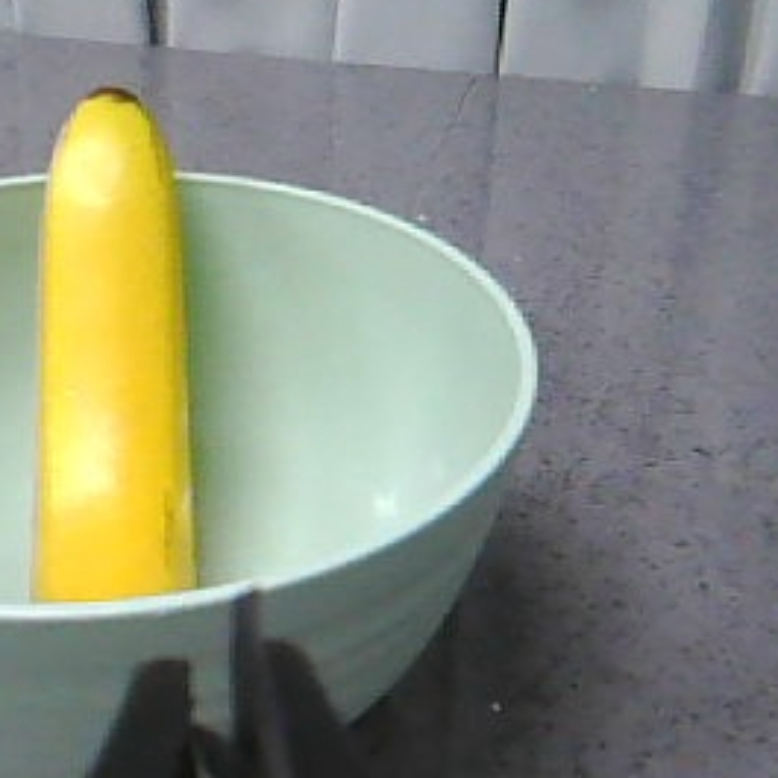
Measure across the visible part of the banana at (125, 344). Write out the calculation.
Actual size ≈ 3.8 cm
Opposite edges: (39, 344), (186, 344)
Apparent size = 186 − 39 = 147 px
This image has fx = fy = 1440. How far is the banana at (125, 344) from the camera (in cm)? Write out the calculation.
Distance = focal length × actual size ÷ apparent size = 1440 × 3.8 ÷ 147 = 37.2 cm
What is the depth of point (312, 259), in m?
0.40
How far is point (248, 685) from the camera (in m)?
0.11
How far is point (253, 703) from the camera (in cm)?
10.2
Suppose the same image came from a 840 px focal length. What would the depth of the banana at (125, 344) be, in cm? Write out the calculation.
Distance = focal length × actual size ÷ apparent size = 840 × 3.8 ÷ 147 = 21.7 cm
